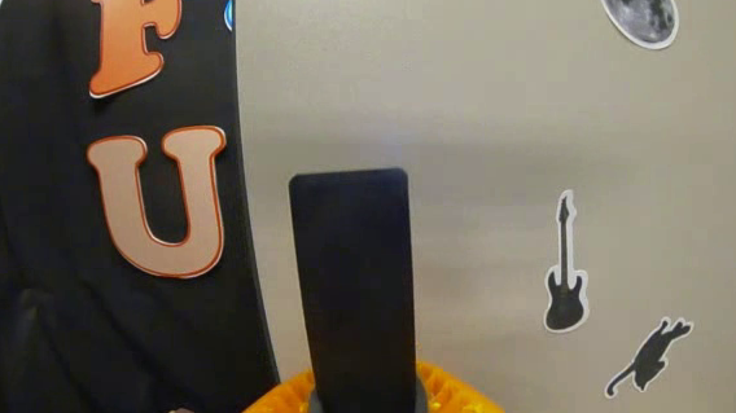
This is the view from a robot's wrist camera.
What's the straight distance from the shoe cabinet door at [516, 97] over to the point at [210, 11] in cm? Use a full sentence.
The Euclidean distance from the shoe cabinet door at [516, 97] to the point at [210, 11] measures 67.7 centimetres.
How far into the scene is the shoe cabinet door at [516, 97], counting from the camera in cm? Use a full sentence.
Looking through the camera, the shoe cabinet door at [516, 97] is about 15.4 centimetres away.
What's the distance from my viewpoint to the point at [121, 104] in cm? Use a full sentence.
The distance between the lens and the point at [121, 104] is 66.9 centimetres.
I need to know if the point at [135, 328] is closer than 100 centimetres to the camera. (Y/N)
Y
